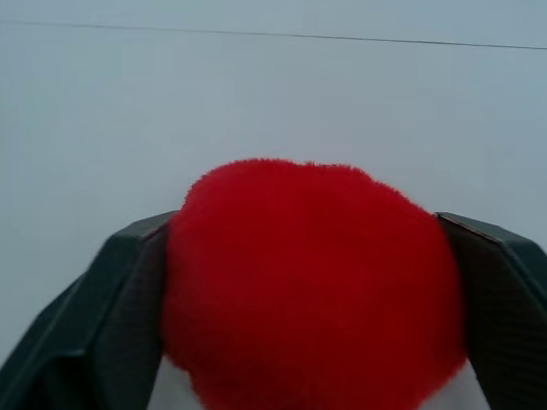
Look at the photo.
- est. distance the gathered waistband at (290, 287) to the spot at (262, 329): not in the image
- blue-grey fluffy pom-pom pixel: not in view
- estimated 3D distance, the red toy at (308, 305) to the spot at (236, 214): 0.022 m
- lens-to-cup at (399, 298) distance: cup not visible
